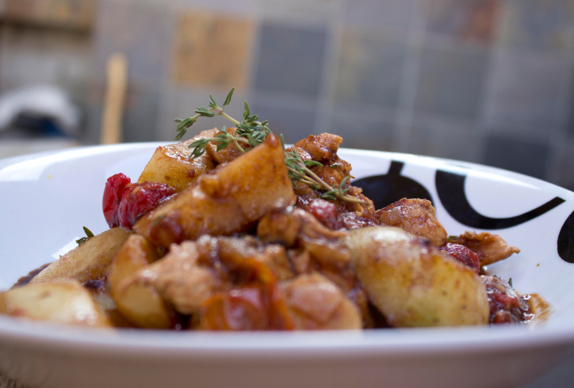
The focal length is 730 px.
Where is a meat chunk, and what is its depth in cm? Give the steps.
Position in the image: (211, 268)
Endpoints: (141, 281), (284, 252)
Apparent size = √((284 − 141)² + (281 − 252)²) = 146 px
True size ≈ 4.3 cm
Distance = focal length × true size / apparent size = 730 × 4.3 / 146 = 21.5 cm
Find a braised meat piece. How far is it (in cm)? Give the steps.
Position in the image: (329, 171)
Endpoints: (305, 138), (363, 216)
Apparent size = √((363 − 305)² + (216 − 138)²) = 97 px
True size ≈ 4.0 cm
Distance = focal length × true size / apparent size = 730 × 4.0 / 97 = 30.1 cm
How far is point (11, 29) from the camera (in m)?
0.835
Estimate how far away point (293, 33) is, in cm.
76.3
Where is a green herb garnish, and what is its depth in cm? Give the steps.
Position in the image: (253, 139)
Endpoints: (175, 119), (365, 202)
Apparent size = √((365 − 175)² + (202 − 119)²) = 207 px
True size ≈ 7.9 cm
Distance = focal length × true size / apparent size = 730 × 7.9 / 207 = 27.9 cm
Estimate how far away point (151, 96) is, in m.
0.770
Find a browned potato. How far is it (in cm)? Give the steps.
Position in the image: (223, 198)
Endpoints: (146, 237), (285, 166)
Apparent size = √((285 − 146)² + (237 − 166)²) = 156 px
True size ≈ 5.1 cm
Distance = focal length × true size / apparent size = 730 × 5.1 / 156 = 23.9 cm
